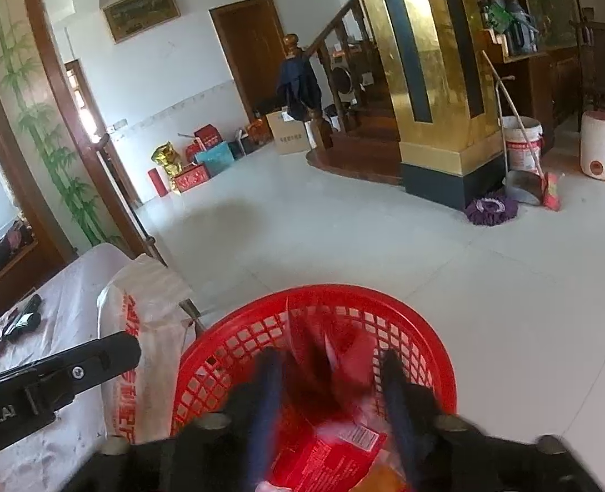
Question: How far into the scene is the white sack at (x=135, y=329), counting from the camera? Answer in m. Format: JSON
Answer: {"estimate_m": 0.15}

Question: Say the depth of the spot at (x=245, y=200). Answer in m. Format: JSON
Answer: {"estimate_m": 2.91}

Question: How far does the camera sit from the spot at (x=217, y=140)? Answer in m. Format: JSON
Answer: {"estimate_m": 4.02}

Question: Give the depth of the red packet at (x=321, y=460) relative to the camera. Answer in m. Format: JSON
Answer: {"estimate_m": 0.21}

Question: Distance from the red packet at (x=321, y=460) to the spot at (x=601, y=109)? Answer in m. Format: JSON
Answer: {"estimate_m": 2.98}

Question: Depth check: which is nearer the camera, the spot at (x=125, y=58) or the spot at (x=316, y=123)? Format: JSON
Answer: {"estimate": "spot at (x=316, y=123)"}

Question: Depth to the spot at (x=601, y=109), please. Answer in m. Format: JSON
Answer: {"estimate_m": 1.70}

